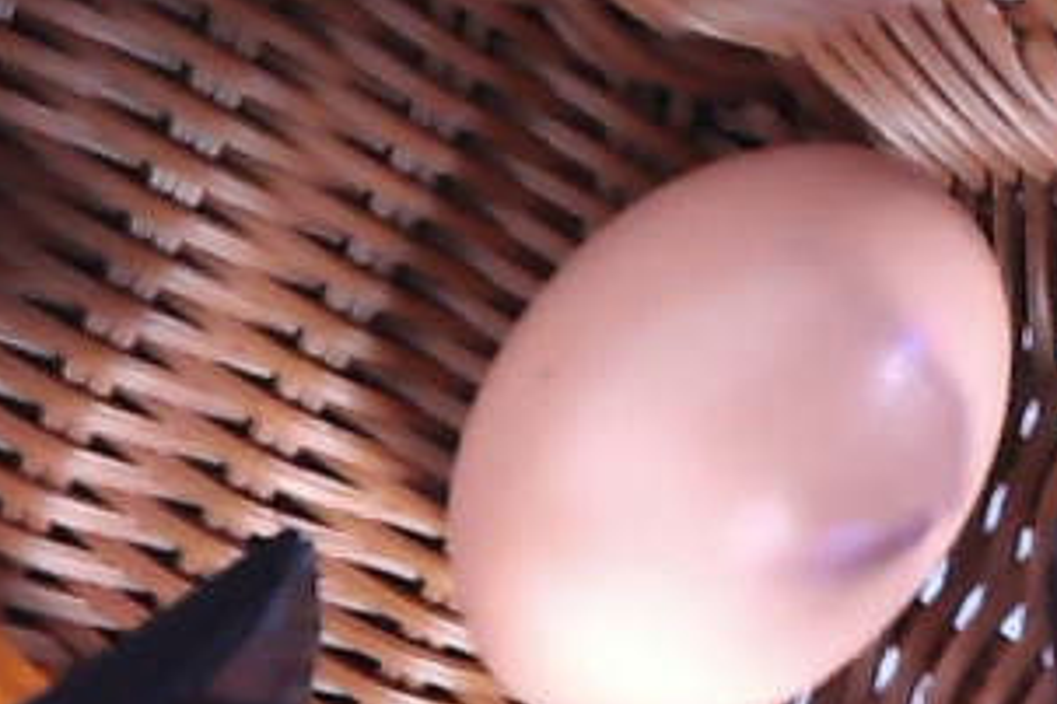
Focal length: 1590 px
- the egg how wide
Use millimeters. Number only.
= 59
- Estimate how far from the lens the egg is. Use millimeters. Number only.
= 134
